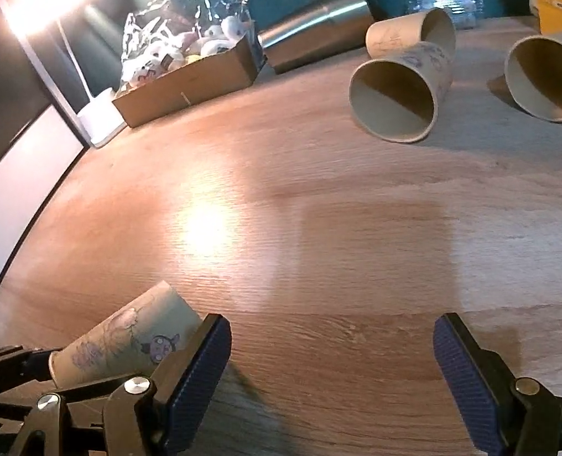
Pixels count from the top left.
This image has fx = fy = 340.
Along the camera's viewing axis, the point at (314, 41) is 40.0 centimetres out.
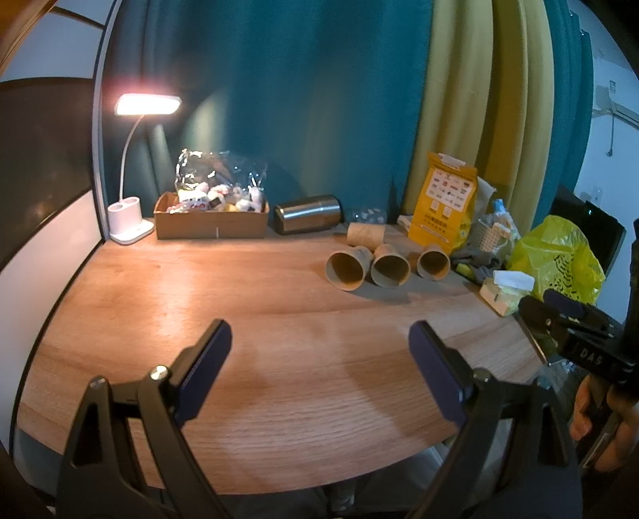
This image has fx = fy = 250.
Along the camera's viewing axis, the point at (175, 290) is 34.9 centimetres out.
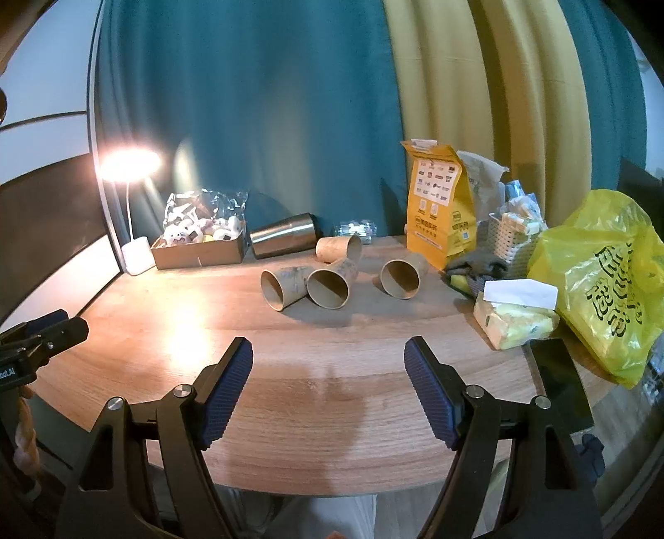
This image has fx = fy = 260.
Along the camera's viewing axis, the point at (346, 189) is 62.8 centimetres out.
